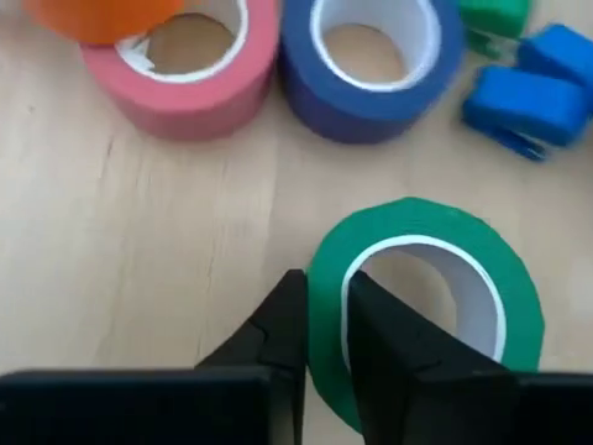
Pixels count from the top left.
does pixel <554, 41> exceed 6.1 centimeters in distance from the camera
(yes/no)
Yes.
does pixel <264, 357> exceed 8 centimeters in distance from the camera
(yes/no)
No.
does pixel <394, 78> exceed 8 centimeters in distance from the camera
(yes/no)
Yes.
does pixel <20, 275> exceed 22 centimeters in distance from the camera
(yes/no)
No.
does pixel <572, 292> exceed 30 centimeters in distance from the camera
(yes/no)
No.
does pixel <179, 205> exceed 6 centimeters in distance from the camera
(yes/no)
Yes.
